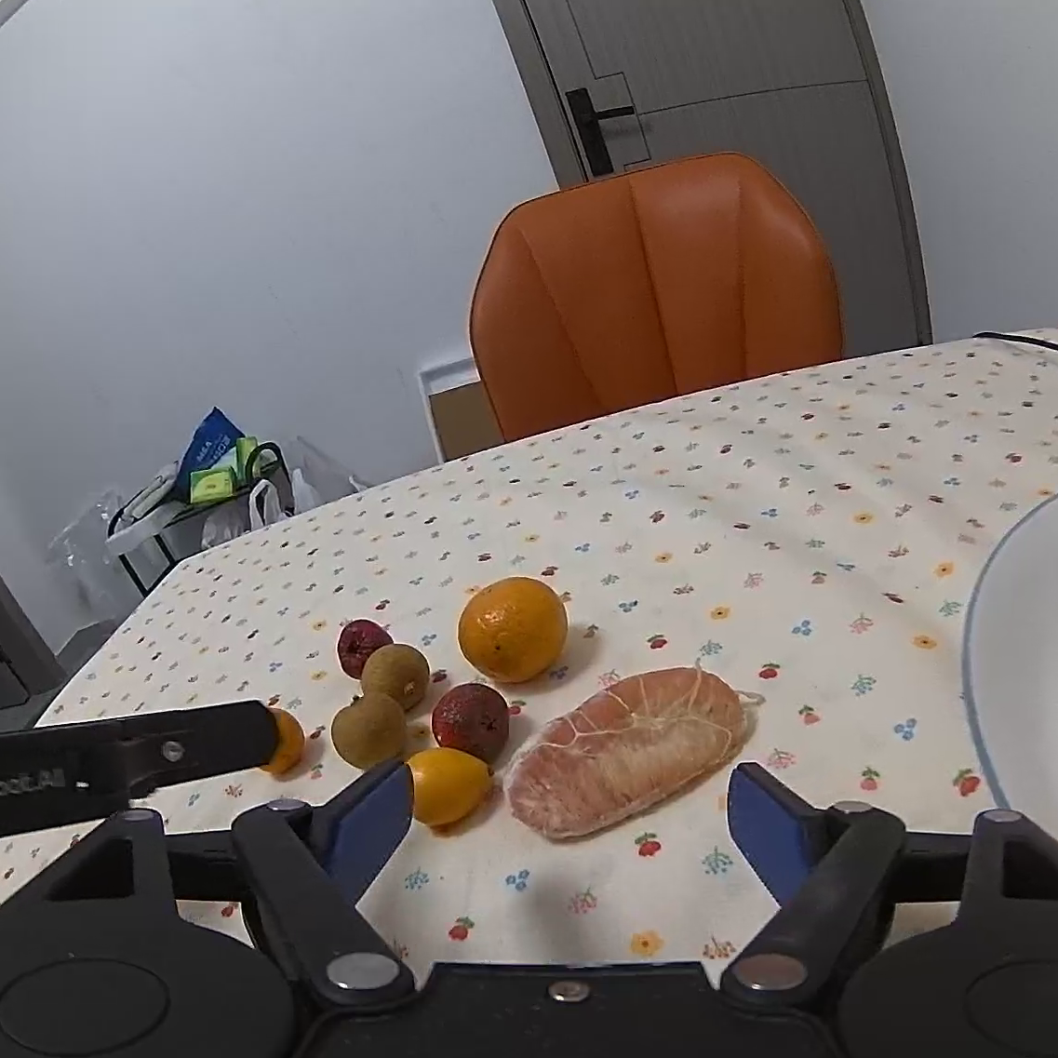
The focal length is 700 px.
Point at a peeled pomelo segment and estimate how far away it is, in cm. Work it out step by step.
Position in the image: (649, 732)
Edges: (513, 813), (730, 689)
Span in pixels = sqrt((730 - 513)**2 + (813 - 689)**2) = 250 px
True span ~ 7.4 cm
Depth = focal length * true span / span in pixels = 700 * 7.4 / 250 = 20.7 cm
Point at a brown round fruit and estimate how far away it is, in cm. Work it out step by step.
Position in the image: (468, 720)
Edges: (435, 705), (508, 731)
Span in pixels = sqrt((508 - 435)**2 + (731 - 705)**2) = 77 px
True span ~ 2.5 cm
Depth = focal length * true span / span in pixels = 700 * 2.5 / 77 = 22.7 cm
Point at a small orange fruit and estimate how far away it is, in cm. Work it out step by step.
Position in the image: (510, 632)
Edges: (458, 629), (567, 629)
Span in pixels = 567 - 458 = 109 px
True span ~ 4.0 cm
Depth = focal length * true span / span in pixels = 700 * 4.0 / 109 = 25.7 cm
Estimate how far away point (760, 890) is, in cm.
16.1
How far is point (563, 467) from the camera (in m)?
0.417
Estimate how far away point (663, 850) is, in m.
0.181
